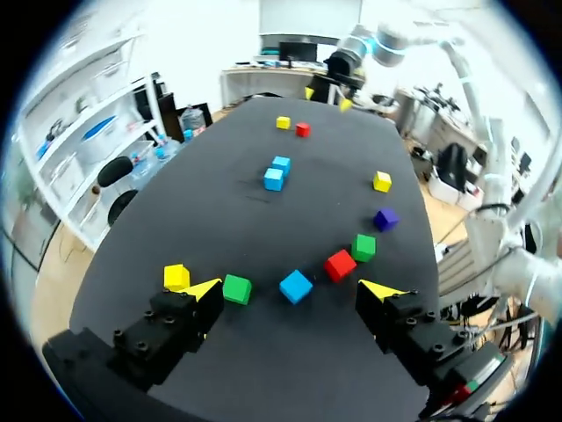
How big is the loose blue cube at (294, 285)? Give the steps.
Actual size ≈ 3.3 cm
Opposite edges: (286, 277), (305, 296)
Size in pixels = √((305 − 286)² + (296 − 277)²) = 27 px
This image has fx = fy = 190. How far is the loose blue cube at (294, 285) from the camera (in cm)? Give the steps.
Depth = focal length × actual size / size in pixels = 190 × 3.3 / 27 = 23.2 cm
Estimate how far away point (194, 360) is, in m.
0.16
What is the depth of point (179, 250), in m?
0.27
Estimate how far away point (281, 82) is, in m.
2.69
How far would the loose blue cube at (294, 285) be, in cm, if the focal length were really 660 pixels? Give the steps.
Depth = focal length × actual size / size in pixels = 660 × 3.3 / 27 = 80.7 cm
